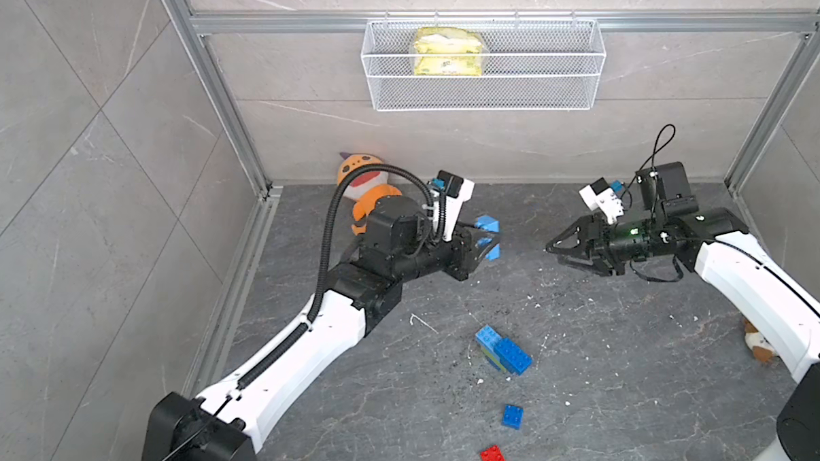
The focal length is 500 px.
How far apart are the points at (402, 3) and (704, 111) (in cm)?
69.5
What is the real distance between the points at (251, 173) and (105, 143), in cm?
46.8
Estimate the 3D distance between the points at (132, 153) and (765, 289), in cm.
93.1
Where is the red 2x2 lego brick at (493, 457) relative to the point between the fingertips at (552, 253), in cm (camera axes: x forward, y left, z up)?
1.5, 9.5, -33.6
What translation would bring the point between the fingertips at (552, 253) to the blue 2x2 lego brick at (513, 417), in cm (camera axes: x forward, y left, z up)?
5.2, 5.9, -28.4
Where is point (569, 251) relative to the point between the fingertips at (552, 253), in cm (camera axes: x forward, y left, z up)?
-5.5, -1.7, 0.5
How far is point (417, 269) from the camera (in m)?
0.66
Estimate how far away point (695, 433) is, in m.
0.86
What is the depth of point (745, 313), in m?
0.55
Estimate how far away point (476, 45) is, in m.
0.90
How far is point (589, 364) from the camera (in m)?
0.93
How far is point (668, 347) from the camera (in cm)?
95.8
